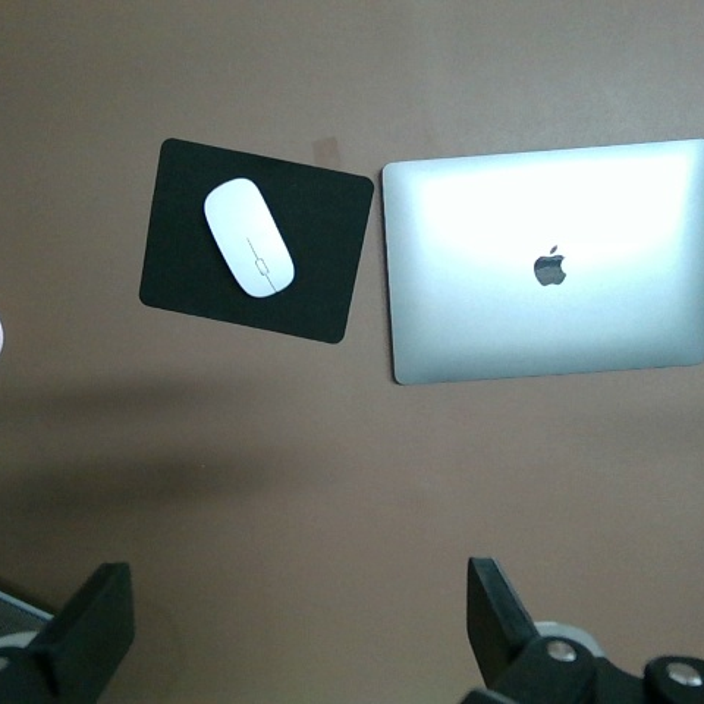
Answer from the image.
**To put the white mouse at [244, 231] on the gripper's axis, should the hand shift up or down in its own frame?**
Up.

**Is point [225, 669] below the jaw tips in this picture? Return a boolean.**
True.

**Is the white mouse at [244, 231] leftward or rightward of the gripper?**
Left.

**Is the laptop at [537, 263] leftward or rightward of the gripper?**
Right.

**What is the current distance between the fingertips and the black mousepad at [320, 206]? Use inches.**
16.9 inches.

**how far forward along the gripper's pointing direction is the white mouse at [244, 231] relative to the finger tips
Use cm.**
37.3 centimeters.

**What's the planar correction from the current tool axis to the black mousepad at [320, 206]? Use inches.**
0.3 inches left, then 6.8 inches up.

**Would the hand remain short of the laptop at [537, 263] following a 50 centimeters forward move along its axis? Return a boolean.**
False

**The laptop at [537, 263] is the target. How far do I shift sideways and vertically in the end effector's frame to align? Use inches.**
7.8 inches right, then 4.7 inches up.

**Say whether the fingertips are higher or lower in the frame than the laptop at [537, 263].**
Lower.

